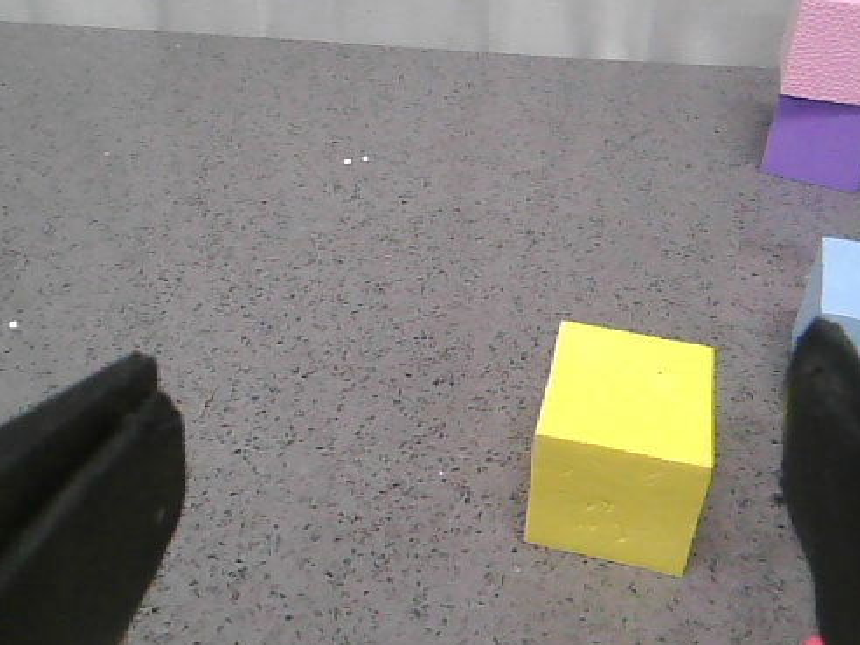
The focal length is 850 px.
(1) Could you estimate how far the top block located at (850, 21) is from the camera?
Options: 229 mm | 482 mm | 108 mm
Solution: 482 mm
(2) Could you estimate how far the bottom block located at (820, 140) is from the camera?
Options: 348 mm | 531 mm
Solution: 531 mm
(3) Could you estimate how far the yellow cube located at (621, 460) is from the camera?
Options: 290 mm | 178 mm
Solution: 290 mm
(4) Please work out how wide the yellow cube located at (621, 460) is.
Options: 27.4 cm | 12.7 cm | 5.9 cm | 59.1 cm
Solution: 5.9 cm
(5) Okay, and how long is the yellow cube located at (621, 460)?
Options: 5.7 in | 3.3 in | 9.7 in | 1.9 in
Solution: 3.3 in
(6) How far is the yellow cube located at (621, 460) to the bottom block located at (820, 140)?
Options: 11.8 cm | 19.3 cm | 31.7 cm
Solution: 31.7 cm
